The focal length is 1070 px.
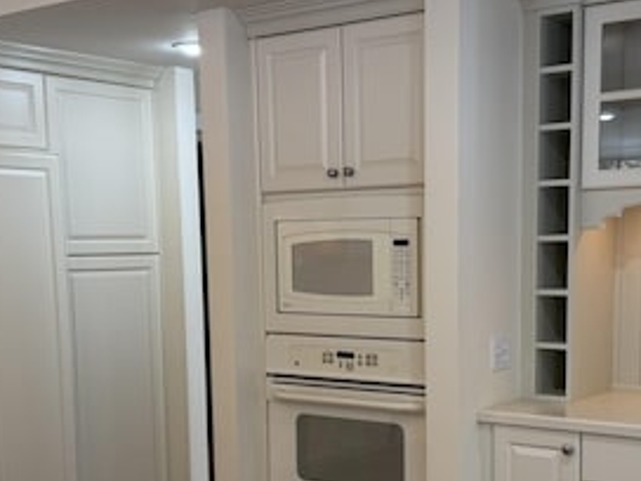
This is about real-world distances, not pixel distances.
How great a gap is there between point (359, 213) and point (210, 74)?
28.6 inches

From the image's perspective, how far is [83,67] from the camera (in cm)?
460

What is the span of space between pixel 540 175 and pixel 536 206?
0.10 metres

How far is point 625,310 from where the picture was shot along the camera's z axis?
11.8ft

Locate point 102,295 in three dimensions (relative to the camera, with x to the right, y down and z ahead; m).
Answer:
(-0.94, 0.24, 4.67)

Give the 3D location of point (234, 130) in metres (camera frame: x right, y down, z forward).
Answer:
(-0.29, -0.37, 3.72)

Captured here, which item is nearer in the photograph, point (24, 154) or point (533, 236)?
point (533, 236)

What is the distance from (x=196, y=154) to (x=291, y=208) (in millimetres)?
1620

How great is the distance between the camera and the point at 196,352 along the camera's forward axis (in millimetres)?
4947

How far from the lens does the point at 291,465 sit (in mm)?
3704

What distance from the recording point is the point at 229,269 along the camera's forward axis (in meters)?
3.73

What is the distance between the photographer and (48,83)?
4462mm

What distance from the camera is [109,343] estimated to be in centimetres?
470

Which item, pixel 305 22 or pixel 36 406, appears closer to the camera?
pixel 305 22

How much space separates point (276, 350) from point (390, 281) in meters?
0.54

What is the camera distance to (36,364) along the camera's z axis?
4329mm

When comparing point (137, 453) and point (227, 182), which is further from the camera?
point (137, 453)

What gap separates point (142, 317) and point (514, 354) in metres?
1.98

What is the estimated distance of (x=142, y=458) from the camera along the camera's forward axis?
4.84 metres

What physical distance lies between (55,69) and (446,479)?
93.6 inches

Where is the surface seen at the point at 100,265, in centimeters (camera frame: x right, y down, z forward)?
(-94, 11, 466)
